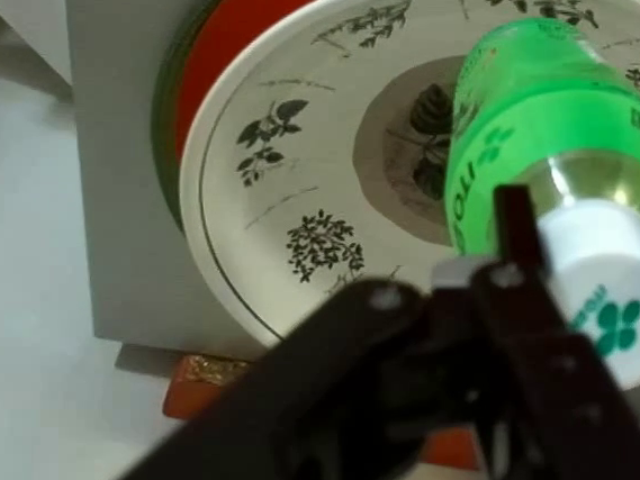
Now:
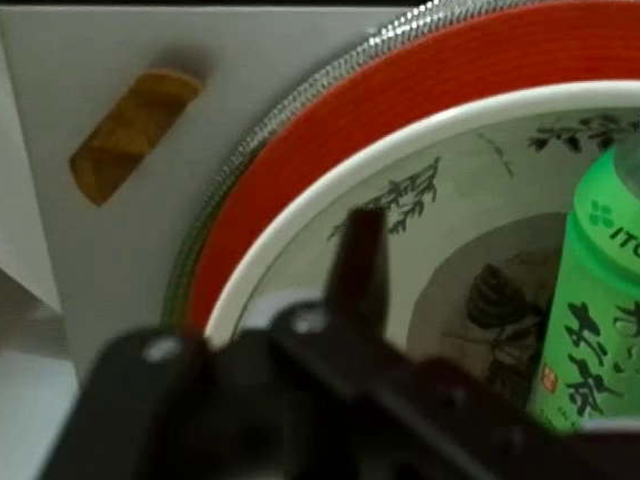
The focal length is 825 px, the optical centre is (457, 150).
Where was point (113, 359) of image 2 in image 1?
on the gripper
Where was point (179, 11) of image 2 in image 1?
out of view
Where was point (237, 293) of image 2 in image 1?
[236, 74]
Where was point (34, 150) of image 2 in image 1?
out of view
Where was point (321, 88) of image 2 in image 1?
out of view
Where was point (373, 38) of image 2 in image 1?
out of view
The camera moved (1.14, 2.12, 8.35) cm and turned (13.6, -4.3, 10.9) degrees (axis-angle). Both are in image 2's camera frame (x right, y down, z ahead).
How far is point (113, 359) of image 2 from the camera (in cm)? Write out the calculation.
In image 1: it moves with the camera, so can't triangulate
Depth ≈ 10.6 cm
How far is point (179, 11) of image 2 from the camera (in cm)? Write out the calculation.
In image 1: out of view, so can't triangulate
Depth ≈ 34.2 cm
